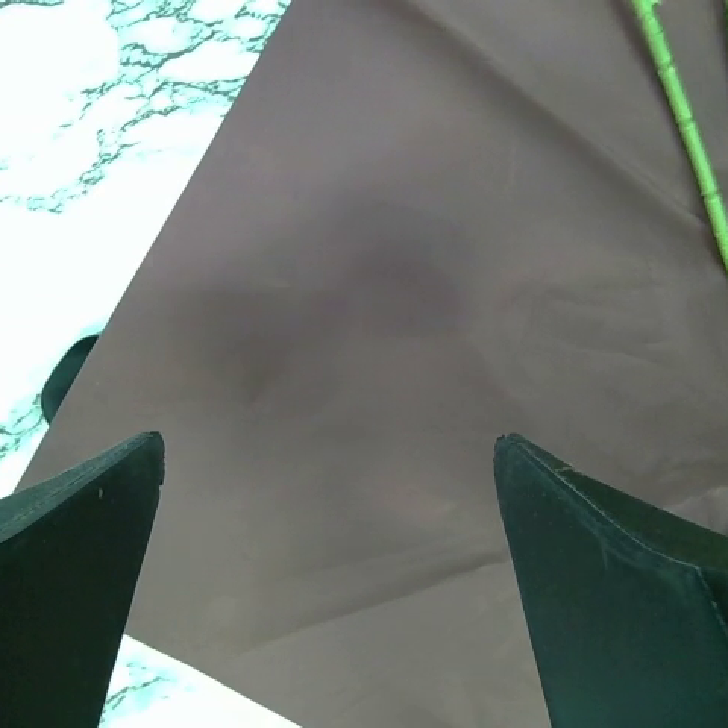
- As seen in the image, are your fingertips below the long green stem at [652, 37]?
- Yes.
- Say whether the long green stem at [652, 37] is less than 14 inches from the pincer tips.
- Yes.
